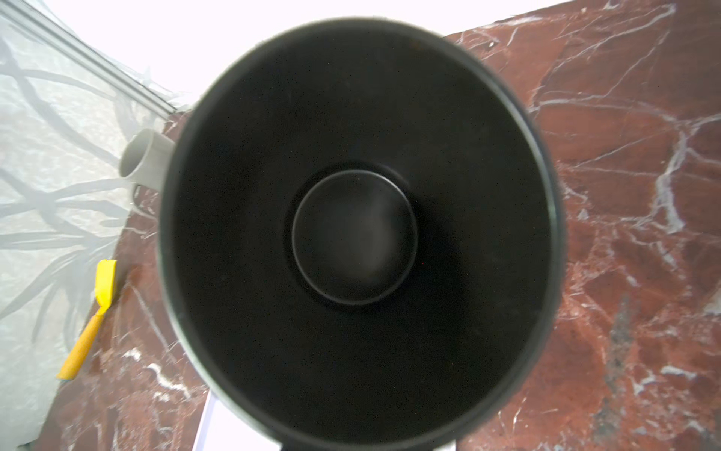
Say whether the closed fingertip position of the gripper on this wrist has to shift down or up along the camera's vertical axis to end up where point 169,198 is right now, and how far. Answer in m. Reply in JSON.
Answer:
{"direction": "up", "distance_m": 0.056}

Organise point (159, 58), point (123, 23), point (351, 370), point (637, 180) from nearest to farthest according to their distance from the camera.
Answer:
1. point (351, 370)
2. point (637, 180)
3. point (123, 23)
4. point (159, 58)

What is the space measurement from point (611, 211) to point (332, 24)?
9.91 inches

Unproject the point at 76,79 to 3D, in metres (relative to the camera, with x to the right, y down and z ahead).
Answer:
(-0.578, -0.293, 0.534)

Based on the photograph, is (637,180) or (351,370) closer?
(351,370)

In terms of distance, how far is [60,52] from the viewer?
1.658 ft

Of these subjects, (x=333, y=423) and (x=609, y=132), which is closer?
(x=333, y=423)

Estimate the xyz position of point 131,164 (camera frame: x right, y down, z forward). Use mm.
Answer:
(-329, -88, 380)

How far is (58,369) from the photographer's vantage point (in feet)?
1.755

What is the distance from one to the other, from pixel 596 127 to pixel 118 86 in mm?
854

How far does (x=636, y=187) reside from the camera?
0.636 ft

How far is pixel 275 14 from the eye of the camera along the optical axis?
386 millimetres

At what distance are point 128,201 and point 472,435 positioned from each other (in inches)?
31.47

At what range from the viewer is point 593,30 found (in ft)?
0.789

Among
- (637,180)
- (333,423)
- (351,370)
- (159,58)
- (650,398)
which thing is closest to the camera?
(333,423)

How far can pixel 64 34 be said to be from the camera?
0.493 metres

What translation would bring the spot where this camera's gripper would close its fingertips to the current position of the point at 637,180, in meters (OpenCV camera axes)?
(0.221, -0.084, 0.101)

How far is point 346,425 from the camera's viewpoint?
0.060m

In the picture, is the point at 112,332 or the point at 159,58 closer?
the point at 112,332

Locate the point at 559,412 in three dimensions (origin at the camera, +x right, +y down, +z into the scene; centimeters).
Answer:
(14.7, 12.2, 17.8)

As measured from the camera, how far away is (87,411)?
429mm

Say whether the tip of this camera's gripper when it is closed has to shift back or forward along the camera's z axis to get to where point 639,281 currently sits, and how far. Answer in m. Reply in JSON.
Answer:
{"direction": "forward", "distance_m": 0.084}

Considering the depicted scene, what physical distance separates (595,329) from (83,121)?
2.906 ft

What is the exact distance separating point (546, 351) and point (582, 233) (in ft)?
0.297

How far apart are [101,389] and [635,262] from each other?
0.715 m

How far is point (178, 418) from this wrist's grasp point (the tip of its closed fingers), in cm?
37.6

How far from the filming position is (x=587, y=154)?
0.703 ft
